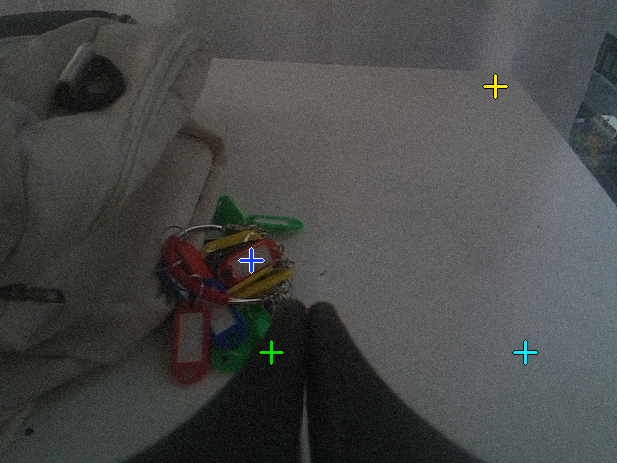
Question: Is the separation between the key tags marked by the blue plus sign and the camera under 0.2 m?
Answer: No.

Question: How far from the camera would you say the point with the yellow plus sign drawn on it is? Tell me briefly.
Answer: Looks like 0.640 m.

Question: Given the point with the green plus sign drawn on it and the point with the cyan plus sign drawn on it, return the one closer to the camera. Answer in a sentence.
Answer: The point with the green plus sign drawn on it is closer to the camera.

